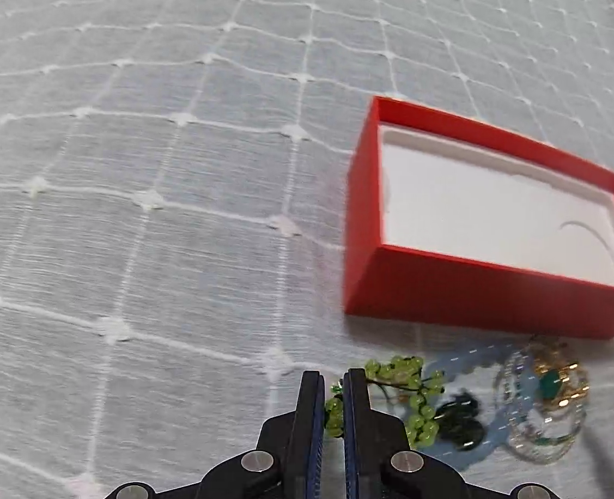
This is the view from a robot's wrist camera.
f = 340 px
**Question:** The point at 168,428 — depth?
Options: 244 mm | 75 mm | 42 mm | 135 mm
**Answer:** 135 mm

**Question:** Is the camera closer to the point at 297,363 than to the point at 54,68?
Options: Yes | No
**Answer:** Yes

**Question:** What is the depth value of the point at 205,460?
Options: 90 mm | 131 mm
**Answer:** 131 mm

**Question:** How long would a straight line from the point at 205,460 to the point at 54,68 be?
Options: 789 mm | 309 mm | 1259 mm | 494 mm
**Answer:** 309 mm

**Question:** Say whether the point at 165,177 sits closer to the lens than the point at 99,294 does.
Options: No | Yes
**Answer:** No

**Question:** What depth does the camera see the point at 473,214 at?
Options: 112 mm | 175 mm
**Answer:** 175 mm

